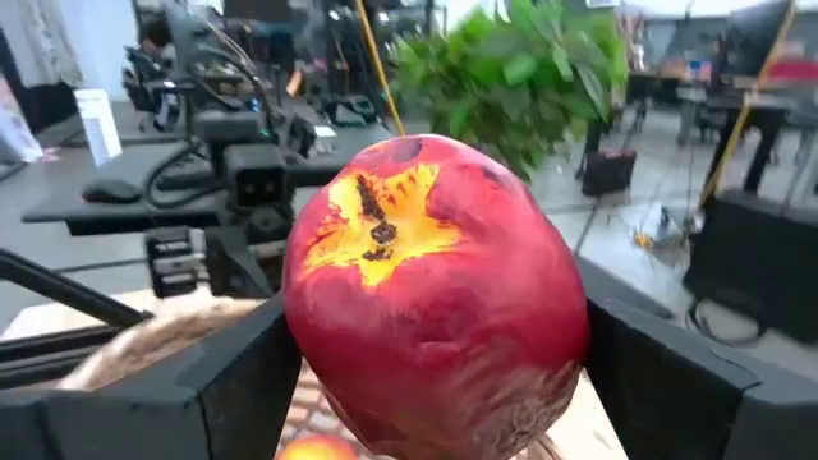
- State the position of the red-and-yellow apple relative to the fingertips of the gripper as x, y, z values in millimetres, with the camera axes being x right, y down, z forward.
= (-6, -8, -35)
